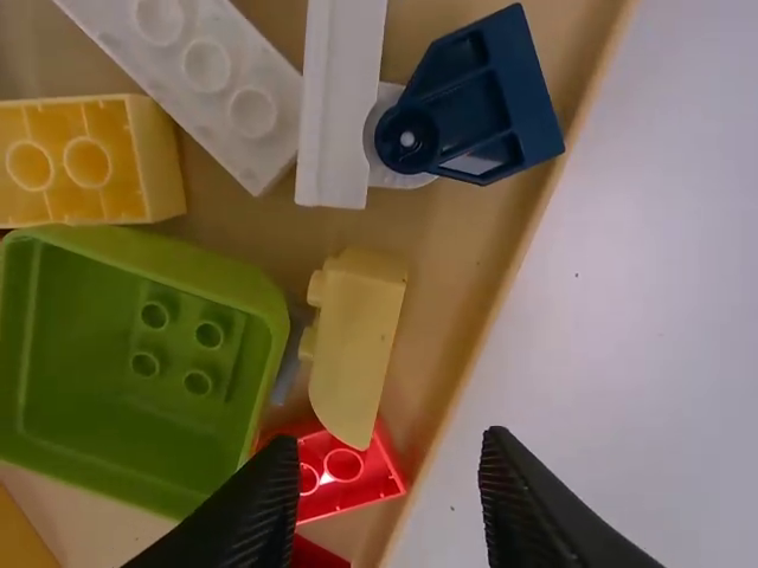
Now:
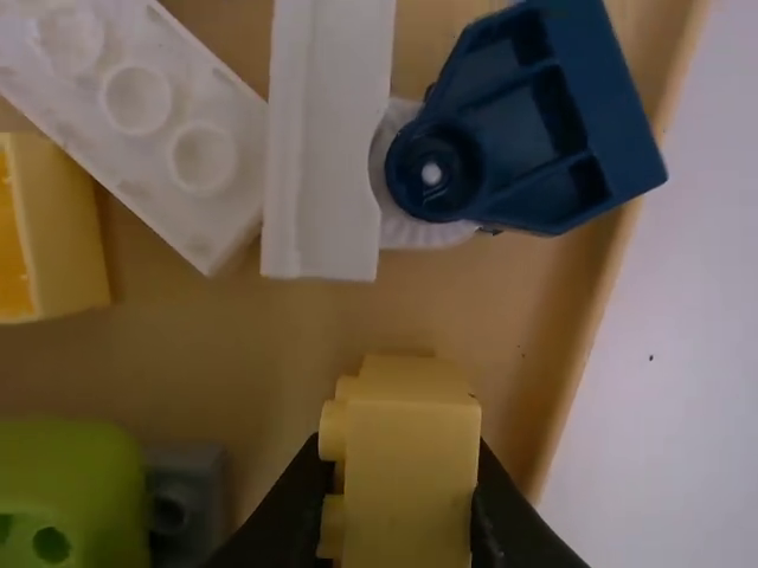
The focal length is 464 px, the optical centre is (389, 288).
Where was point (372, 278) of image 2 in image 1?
[362, 207]
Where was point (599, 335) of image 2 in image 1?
[538, 255]
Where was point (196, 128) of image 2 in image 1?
[248, 90]
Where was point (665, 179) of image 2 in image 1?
[563, 150]
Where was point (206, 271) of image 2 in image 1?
[256, 194]
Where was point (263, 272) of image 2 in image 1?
[296, 198]
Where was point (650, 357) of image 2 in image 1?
[576, 275]
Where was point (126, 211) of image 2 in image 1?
[195, 144]
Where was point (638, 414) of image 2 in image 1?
[562, 315]
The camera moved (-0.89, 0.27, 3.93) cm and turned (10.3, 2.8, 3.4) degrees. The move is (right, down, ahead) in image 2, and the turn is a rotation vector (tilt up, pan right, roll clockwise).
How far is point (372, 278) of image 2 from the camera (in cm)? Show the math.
In image 1: (362, 207)
Lens distortion: small
With the camera's turn undone = (362, 207) rotated by (-10.3, -2.8, -3.4) degrees = (337, 293)
Disparity in x = 337 − 372 = -35 px
Pixels from centre = 337 − 389 = -52 px
Depth = (focal length × move right − pixels from centre × move ahead) ÷ disparity = (464 × (-0.89) − (-52) × 3.93) ÷ (-35) = (-412.96 − (-204.36)) ÷ (-35) = -208.6 ÷ (-35) = 6.0 cm
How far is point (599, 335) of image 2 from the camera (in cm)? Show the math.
In image 1: (538, 255)
Lens distortion: small
With the camera's turn undone = (538, 255) rotated by (-10.3, -2.8, -3.4) degrees = (514, 330)
Disparity in x = 514 − 599 = -85 px
Pixels from centre = 514 − 389 = 125 px
Depth = (focal length × move right − pixels from centre × move ahead) ÷ disparity = (464 × (-0.89) − 125 × 3.93) ÷ (-85) = (-412.96 − 491.25) ÷ (-85) = -904.21 ÷ (-85) = 10.6 cm
